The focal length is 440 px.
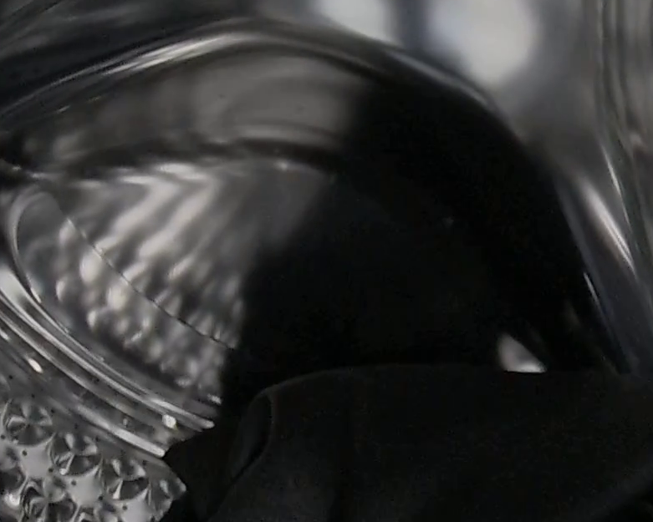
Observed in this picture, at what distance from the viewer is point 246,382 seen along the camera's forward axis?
22.8 cm

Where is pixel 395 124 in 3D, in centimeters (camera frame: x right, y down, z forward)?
(2.3, -4.9, 15.5)

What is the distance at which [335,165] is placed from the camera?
0.548 feet

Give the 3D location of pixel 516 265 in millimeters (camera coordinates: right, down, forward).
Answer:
(79, 0, 172)

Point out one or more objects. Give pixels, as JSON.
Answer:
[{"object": "black garment", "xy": [437, 463]}]

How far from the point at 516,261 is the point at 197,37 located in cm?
14.7

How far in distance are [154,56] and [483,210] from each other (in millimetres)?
133

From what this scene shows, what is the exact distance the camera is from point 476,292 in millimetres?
184

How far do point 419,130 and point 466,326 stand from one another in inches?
3.62

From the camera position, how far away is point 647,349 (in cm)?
17.7

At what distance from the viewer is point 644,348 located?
177mm

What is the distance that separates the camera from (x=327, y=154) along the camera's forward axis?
16.5 cm

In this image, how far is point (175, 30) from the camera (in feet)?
0.487

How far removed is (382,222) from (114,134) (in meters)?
0.111

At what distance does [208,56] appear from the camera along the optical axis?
0.493ft
